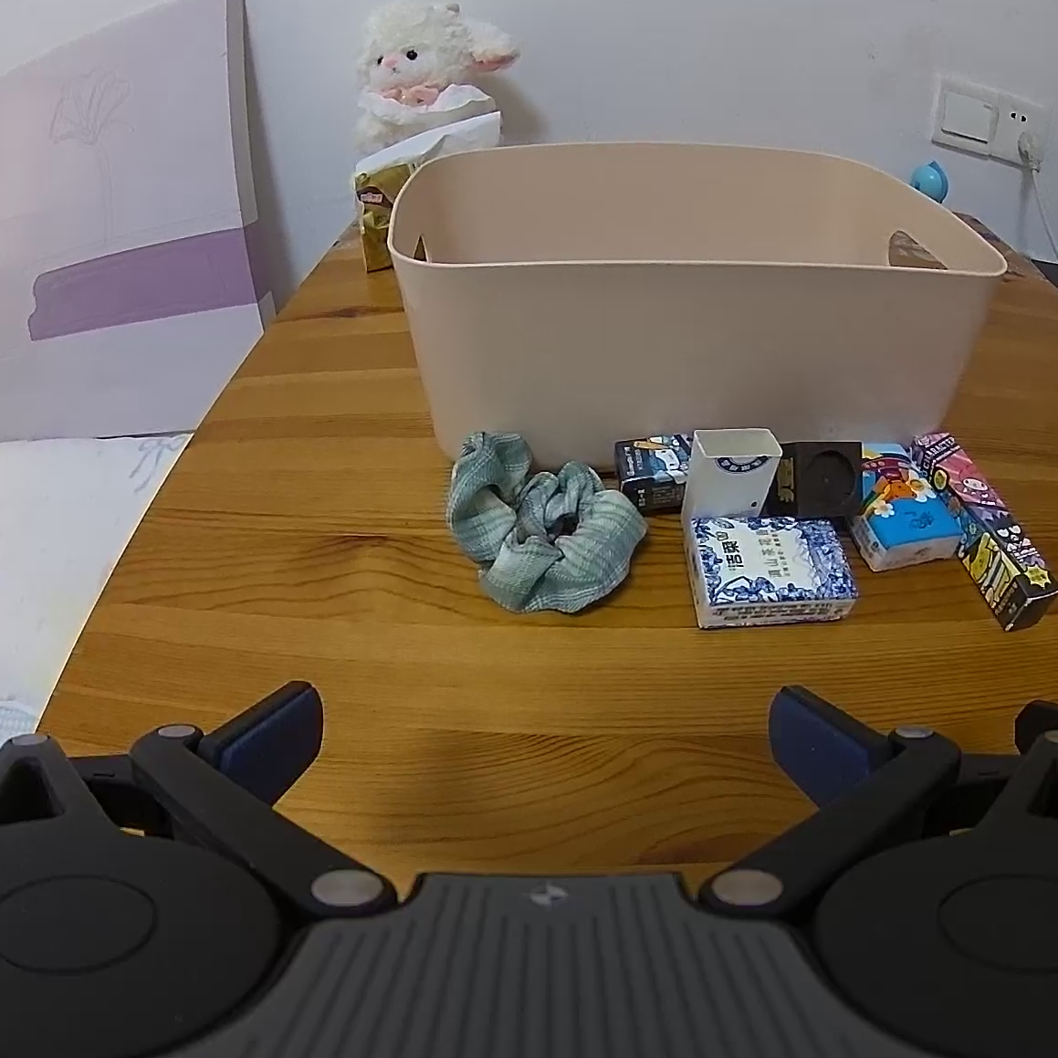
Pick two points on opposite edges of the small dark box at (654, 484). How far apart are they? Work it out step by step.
True size: about 3.4 cm
Endpoints: (652, 438), (656, 512)
Size in the image = sqrt((656 - 652)^2 + (512 - 438)^2) = 74 px
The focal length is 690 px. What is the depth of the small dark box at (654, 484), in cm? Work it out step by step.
Distance from the camera = focal length * true size / size in the image = 690 * 3.4 / 74 = 31.7 cm
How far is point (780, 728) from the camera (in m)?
0.129
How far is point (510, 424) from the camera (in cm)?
31.7
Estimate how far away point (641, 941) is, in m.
0.053
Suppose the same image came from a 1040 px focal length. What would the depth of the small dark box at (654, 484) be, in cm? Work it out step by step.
Distance from the camera = focal length * true size / size in the image = 1040 * 3.4 / 74 = 47.8 cm
